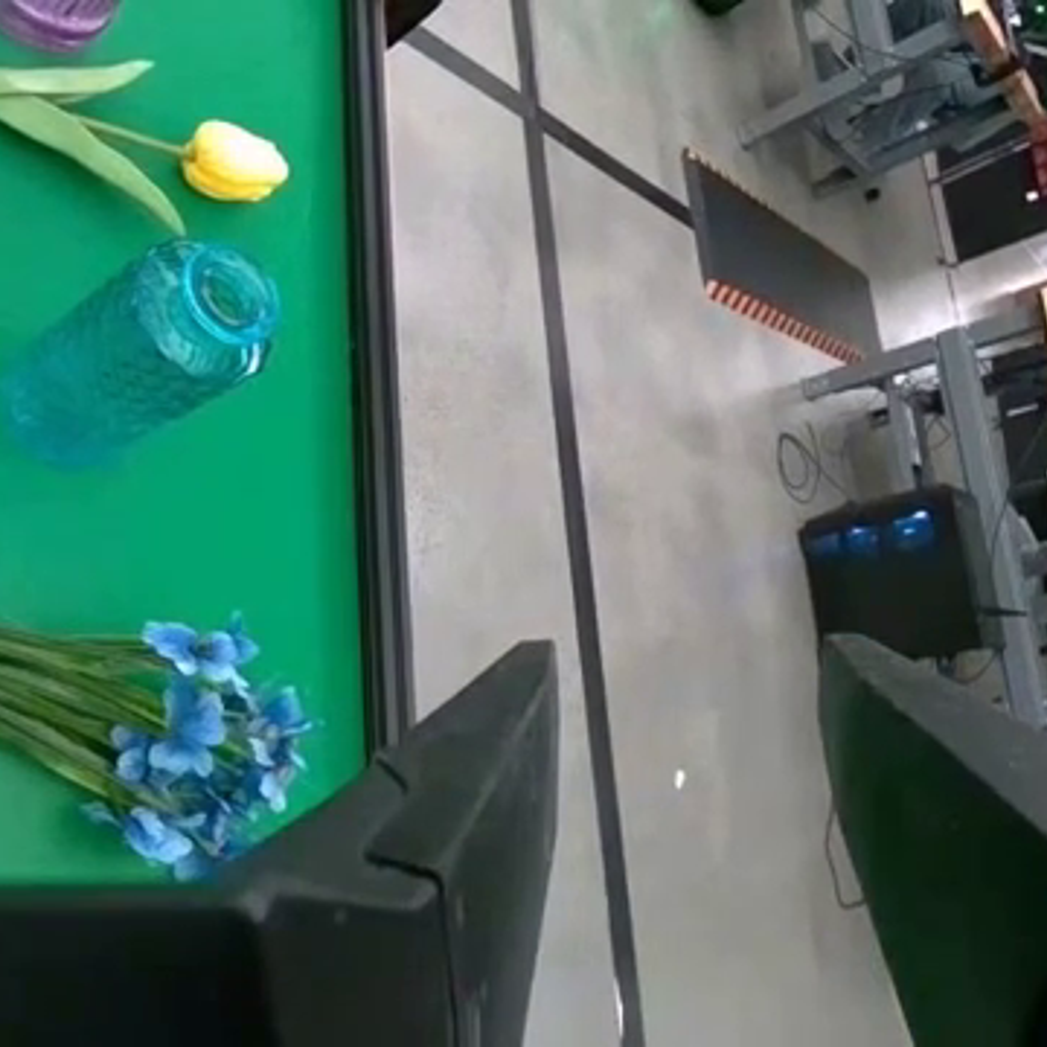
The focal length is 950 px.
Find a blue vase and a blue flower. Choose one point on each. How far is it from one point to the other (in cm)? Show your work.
Blue vase: pixel (155, 347), depth ≈ 31.6 cm
Blue flower: pixel (193, 708), depth ≈ 37.1 cm
Difference across the image ≈ 13.3 cm
Depth difference = 37.1 − 31.6 = 5.5 cm
Straight-line distance = √(difference across the image² + depth difference²) = √(13.3² + 5.5²) = 14.4 cm
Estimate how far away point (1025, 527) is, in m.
2.870
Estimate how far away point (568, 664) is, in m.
1.933
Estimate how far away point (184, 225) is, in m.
0.467
